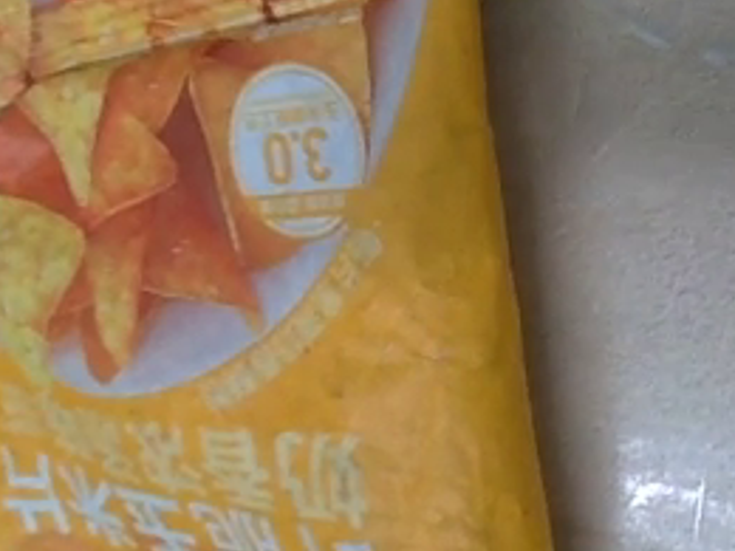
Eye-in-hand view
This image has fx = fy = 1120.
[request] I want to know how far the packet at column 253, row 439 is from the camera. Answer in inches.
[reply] roughly 5.7 in
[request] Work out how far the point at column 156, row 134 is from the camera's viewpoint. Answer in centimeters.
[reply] roughly 14.5 cm
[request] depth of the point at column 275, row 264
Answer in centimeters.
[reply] roughly 13.8 cm
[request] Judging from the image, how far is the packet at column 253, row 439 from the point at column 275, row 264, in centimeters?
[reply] roughly 2.4 cm
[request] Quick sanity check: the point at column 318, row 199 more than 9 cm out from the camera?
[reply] yep
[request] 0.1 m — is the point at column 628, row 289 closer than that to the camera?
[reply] nope
